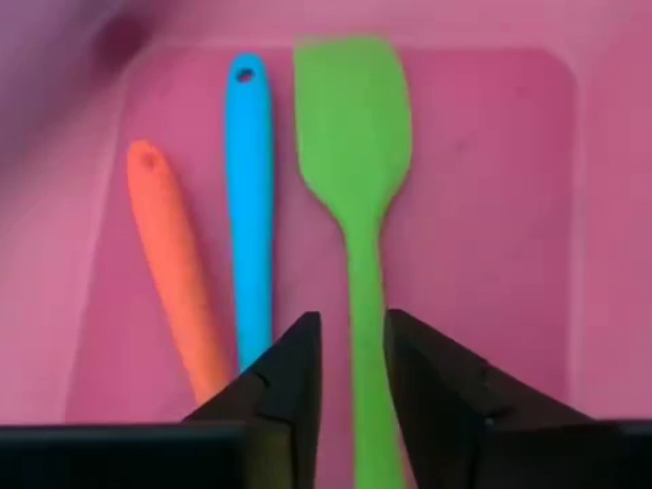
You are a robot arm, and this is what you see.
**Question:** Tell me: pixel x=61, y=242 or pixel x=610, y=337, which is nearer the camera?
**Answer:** Pixel x=610, y=337

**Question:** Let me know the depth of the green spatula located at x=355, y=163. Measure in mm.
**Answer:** About 148 millimetres

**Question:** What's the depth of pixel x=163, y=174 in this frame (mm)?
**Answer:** About 151 millimetres

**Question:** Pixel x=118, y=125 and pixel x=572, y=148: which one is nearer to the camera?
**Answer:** Pixel x=572, y=148

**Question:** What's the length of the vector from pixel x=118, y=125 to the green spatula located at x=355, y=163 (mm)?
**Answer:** About 94 millimetres

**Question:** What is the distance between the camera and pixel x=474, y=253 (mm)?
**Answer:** About 142 millimetres

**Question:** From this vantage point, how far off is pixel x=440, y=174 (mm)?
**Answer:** About 149 millimetres

